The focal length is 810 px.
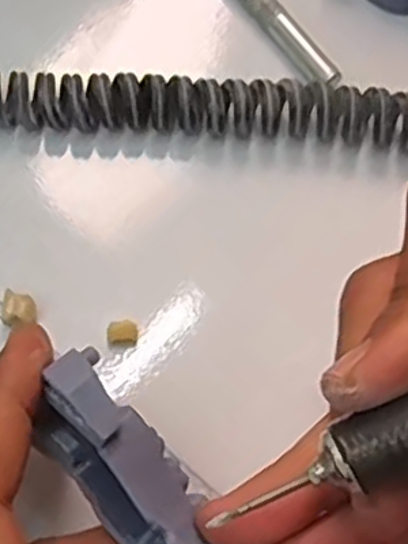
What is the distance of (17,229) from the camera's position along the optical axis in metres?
0.246

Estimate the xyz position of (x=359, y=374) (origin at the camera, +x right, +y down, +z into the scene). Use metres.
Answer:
(0.029, 0.020, 0.157)

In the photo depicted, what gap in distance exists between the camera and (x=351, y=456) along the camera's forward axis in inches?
6.27

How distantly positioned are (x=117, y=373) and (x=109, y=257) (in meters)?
0.037

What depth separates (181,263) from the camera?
248 mm

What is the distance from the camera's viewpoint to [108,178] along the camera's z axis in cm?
25.5

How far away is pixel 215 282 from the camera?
0.806 feet

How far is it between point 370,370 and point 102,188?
0.123m

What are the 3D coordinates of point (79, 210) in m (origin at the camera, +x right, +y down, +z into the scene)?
(-0.039, -0.019, 0.251)

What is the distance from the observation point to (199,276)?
0.246 metres

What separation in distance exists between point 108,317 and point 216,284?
34mm

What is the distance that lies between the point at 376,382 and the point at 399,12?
169 millimetres

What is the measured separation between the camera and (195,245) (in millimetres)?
250

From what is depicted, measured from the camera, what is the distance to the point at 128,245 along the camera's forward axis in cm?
24.9

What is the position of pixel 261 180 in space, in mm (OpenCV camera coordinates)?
(17, -27, 259)

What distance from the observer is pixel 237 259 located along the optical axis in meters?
0.249
